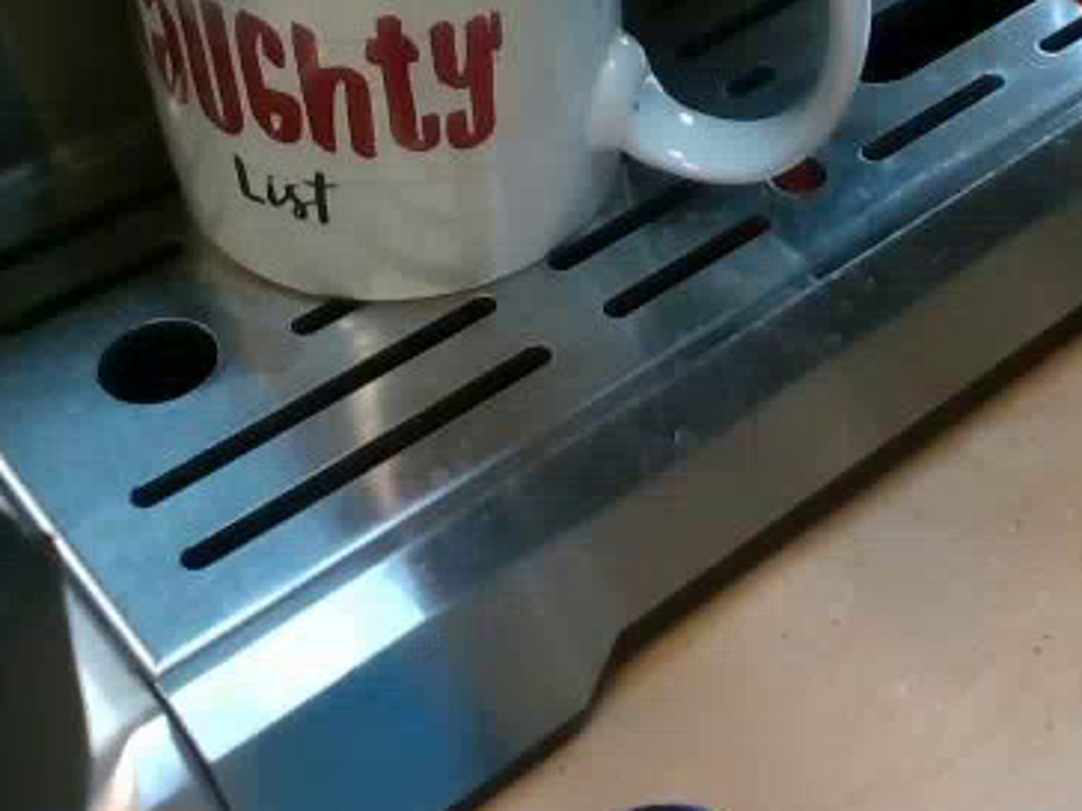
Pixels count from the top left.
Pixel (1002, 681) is 0 millimeters above the work surface.
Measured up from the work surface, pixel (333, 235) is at 73 millimeters.
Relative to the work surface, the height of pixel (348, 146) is 93 millimeters.
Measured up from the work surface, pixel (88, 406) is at 58 millimeters.
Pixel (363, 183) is 85 millimeters above the work surface.
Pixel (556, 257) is 56 millimeters above the work surface.
